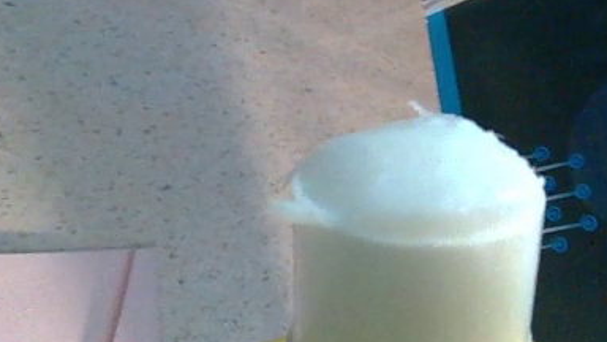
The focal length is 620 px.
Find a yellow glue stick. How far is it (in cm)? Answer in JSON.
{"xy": [416, 216], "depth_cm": 5.5}
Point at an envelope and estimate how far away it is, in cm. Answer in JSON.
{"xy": [57, 334], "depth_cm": 32.2}
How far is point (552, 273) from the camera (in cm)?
72.6
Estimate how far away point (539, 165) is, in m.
0.753
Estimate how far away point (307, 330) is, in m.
0.061
